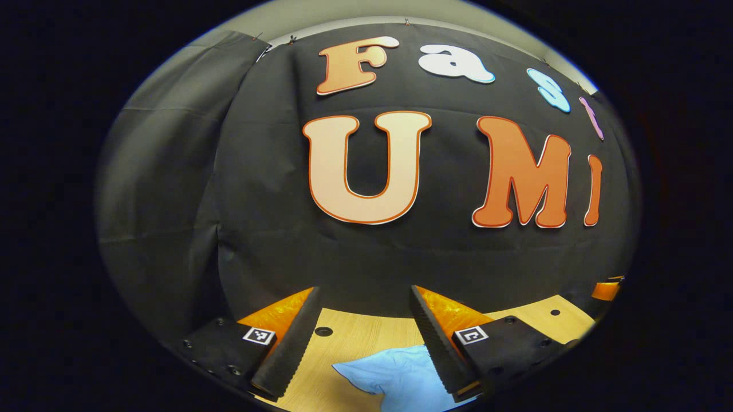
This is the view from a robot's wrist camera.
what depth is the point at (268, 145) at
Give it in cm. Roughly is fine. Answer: Roughly 49 cm.
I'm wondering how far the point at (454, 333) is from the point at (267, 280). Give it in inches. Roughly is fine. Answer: Roughly 24 in.
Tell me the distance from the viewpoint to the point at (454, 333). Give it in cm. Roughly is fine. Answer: Roughly 7 cm.
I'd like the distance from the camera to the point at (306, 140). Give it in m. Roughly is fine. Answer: Roughly 0.50 m.
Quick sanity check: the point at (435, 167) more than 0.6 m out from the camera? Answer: Nope.
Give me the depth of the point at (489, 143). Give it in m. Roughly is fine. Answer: Roughly 0.34 m.
